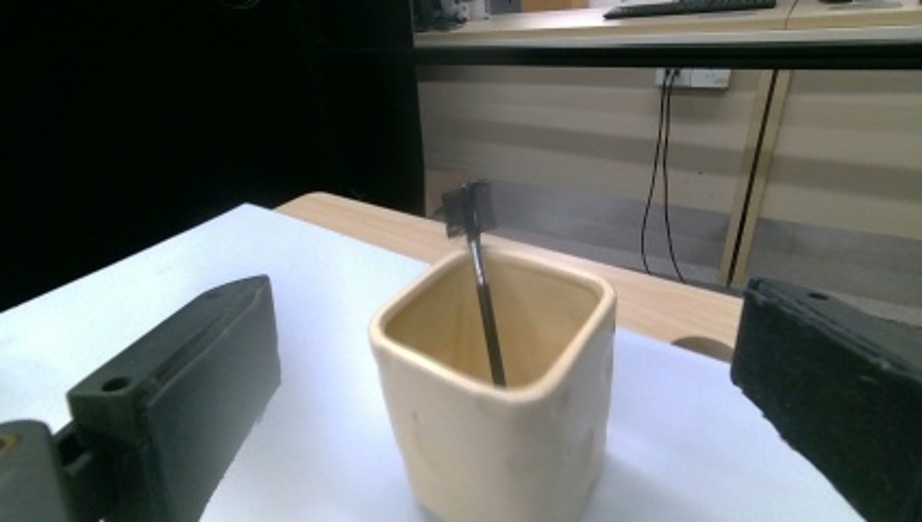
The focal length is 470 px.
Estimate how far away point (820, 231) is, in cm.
124.9
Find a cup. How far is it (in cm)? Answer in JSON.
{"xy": [501, 444], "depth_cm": 15.9}
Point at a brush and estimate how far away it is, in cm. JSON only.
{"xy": [468, 203], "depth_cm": 21.8}
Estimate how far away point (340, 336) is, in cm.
35.6
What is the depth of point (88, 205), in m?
1.028
